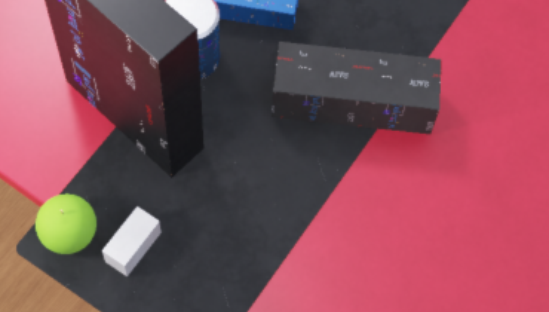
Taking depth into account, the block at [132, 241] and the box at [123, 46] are 0.8 ft apart.
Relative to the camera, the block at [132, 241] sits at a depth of 4.3 ft.
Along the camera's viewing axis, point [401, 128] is 4.7 ft out.
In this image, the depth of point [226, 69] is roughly 4.8 ft.
